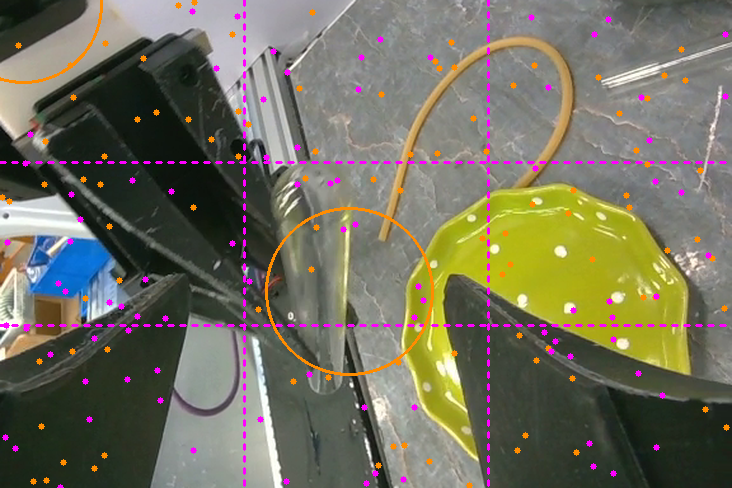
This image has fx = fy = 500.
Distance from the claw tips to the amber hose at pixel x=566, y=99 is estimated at 12 in.
